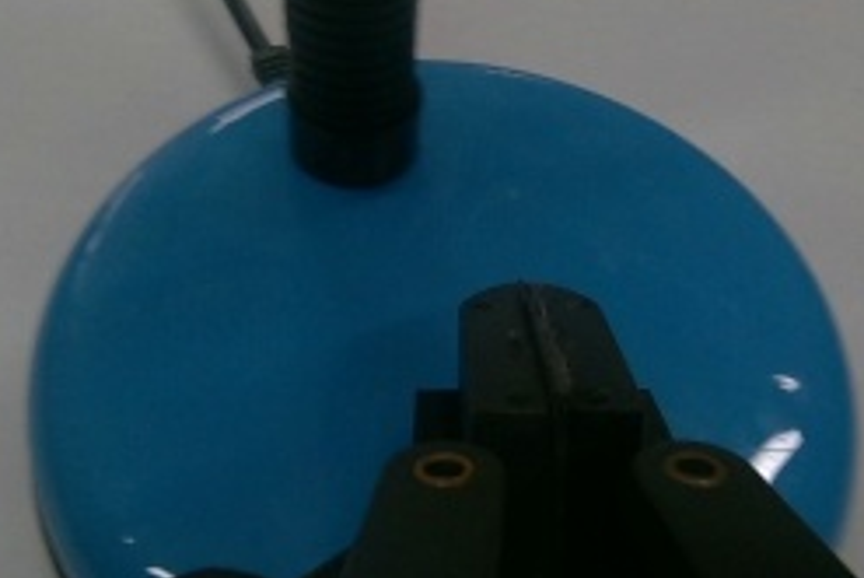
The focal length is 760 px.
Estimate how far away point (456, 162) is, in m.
0.142
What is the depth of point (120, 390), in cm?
11.3
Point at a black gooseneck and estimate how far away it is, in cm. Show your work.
Location: (351, 40)
Opposite edges: (288, 54), (414, 54)
Size in the image = 414 - 288 = 126 px
Real size: about 2.0 cm
Distance = focal length * real size / size in the image = 760 * 2.0 / 126 = 12.1 cm
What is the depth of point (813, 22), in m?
0.228
